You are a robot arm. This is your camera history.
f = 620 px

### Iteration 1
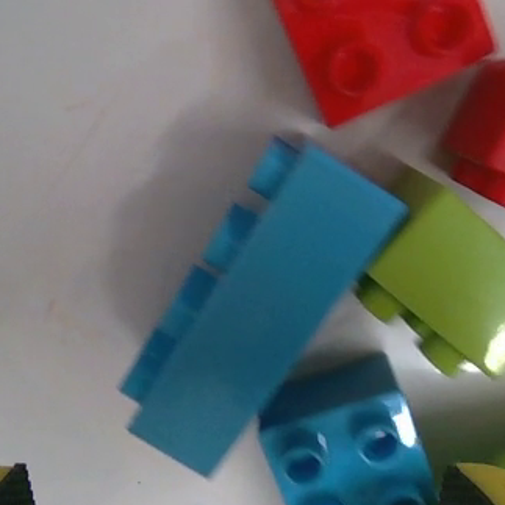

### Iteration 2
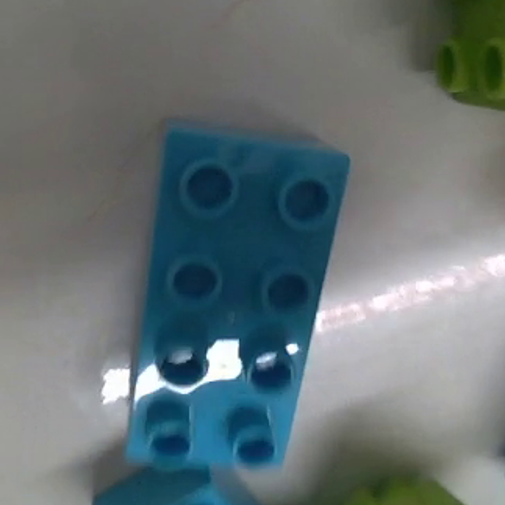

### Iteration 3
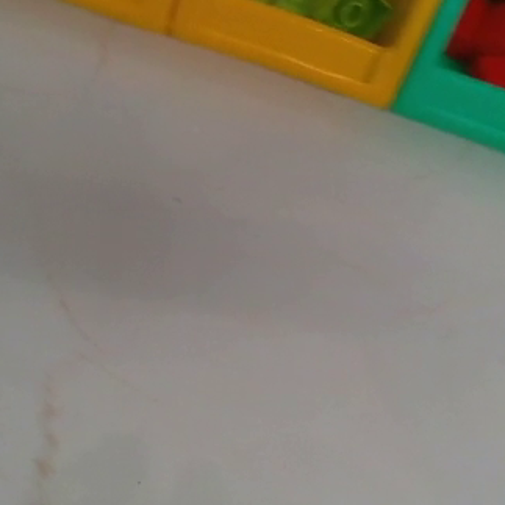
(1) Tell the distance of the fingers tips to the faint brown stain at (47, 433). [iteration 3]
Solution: My estimate: 0.198 m.
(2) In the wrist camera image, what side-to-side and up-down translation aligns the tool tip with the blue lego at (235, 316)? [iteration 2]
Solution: It needs 0.000 m right and 0.017 m up.
